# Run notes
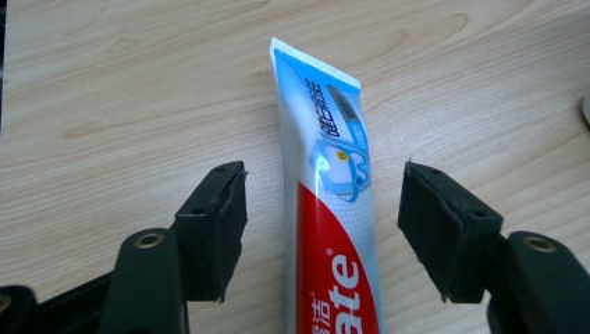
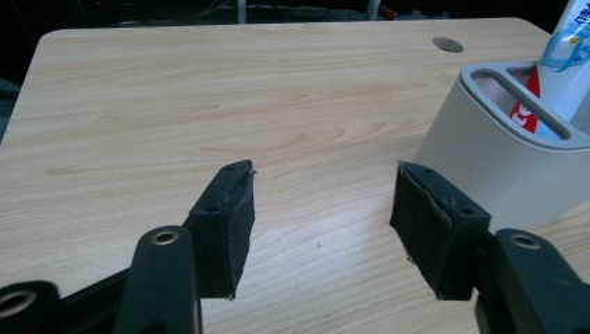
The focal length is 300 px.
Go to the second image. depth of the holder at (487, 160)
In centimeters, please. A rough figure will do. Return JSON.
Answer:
{"value_cm": 17}
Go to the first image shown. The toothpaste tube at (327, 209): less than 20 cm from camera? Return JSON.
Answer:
{"value": true}
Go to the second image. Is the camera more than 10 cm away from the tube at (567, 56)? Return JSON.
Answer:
{"value": true}
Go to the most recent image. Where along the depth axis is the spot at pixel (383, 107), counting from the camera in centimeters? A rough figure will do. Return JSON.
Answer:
{"value_cm": 34}
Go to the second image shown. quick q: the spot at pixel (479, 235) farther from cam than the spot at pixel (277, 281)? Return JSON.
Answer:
{"value": false}
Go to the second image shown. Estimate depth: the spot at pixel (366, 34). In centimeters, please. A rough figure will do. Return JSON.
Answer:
{"value_cm": 46}
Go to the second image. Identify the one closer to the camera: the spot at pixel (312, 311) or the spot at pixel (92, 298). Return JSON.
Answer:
{"value": "spot at pixel (92, 298)"}
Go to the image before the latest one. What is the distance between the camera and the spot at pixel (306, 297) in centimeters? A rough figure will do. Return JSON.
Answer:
{"value_cm": 10}
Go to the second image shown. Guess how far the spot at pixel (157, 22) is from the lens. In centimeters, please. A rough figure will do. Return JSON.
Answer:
{"value_cm": 161}
